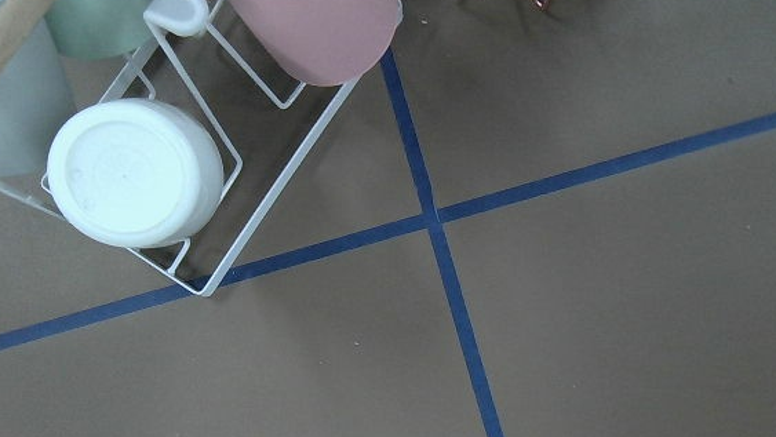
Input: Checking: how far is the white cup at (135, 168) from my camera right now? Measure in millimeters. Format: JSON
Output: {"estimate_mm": 253}
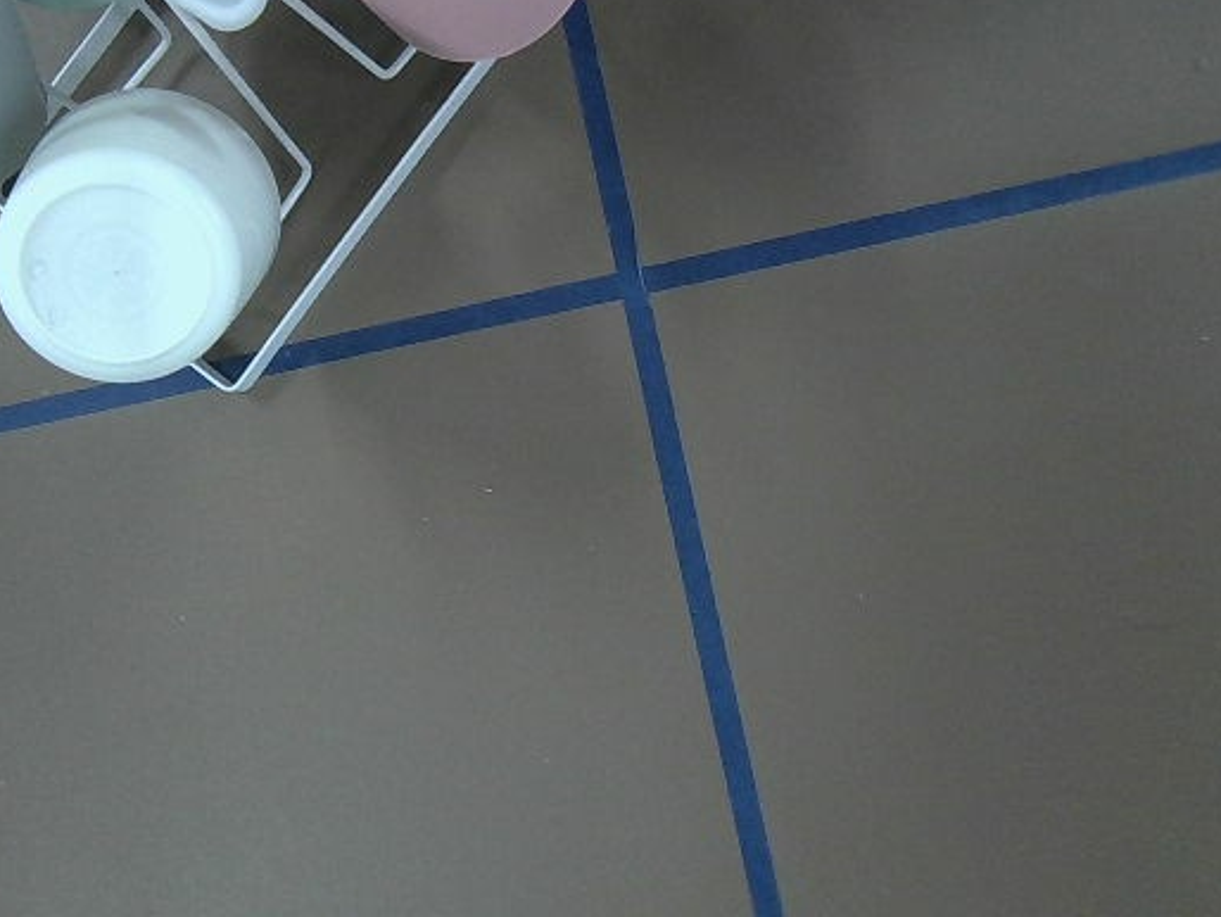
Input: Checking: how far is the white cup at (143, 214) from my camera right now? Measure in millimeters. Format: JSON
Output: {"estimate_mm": 256}
